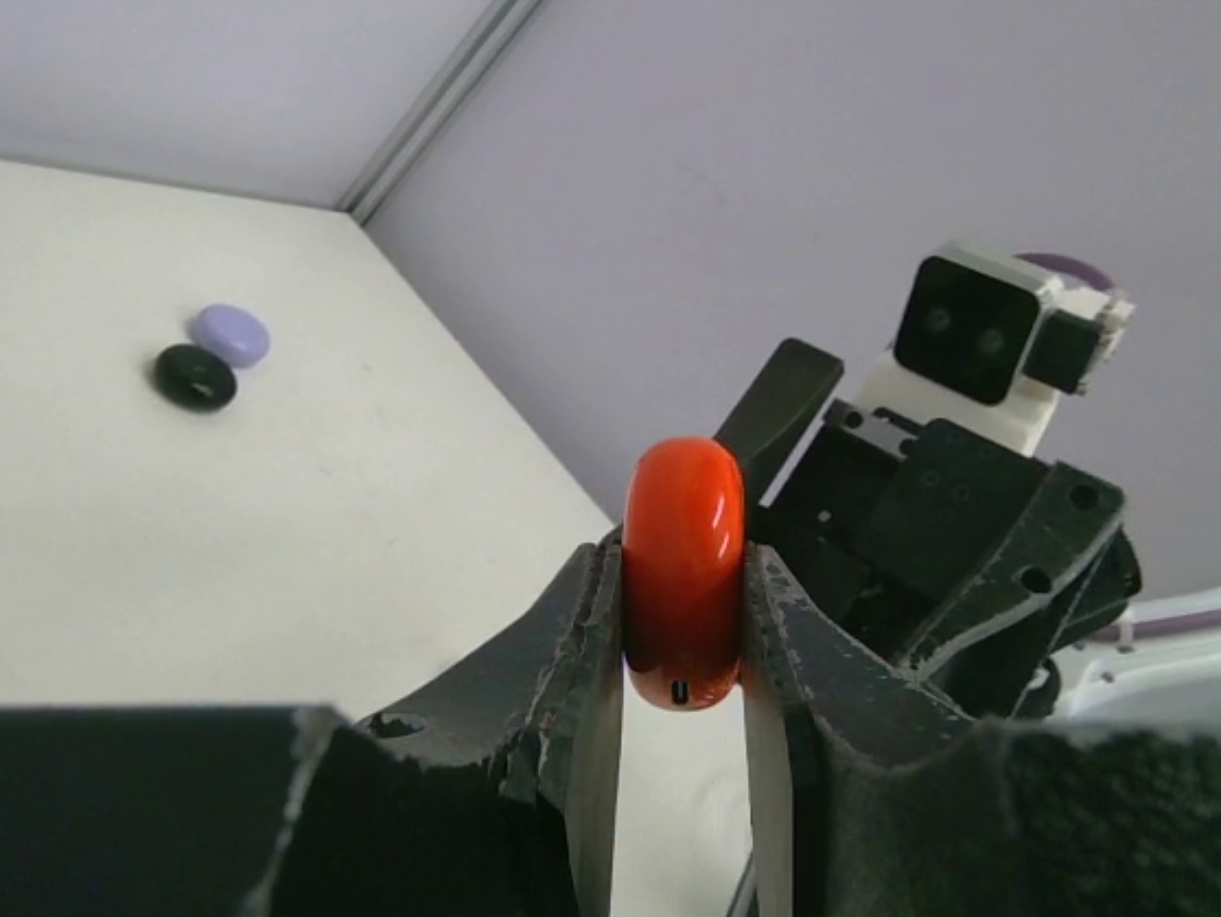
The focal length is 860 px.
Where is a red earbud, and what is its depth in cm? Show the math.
Position in the image: (685, 508)
Endpoints: (683, 438), (683, 707)
Span in the image = 707 - 438 = 269 px
Real span ≈ 4.5 cm
Depth = focal length * real span / span in the image = 860 * 4.5 / 269 = 14.4 cm
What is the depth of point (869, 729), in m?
0.07
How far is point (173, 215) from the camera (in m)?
0.66
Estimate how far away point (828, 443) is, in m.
0.28
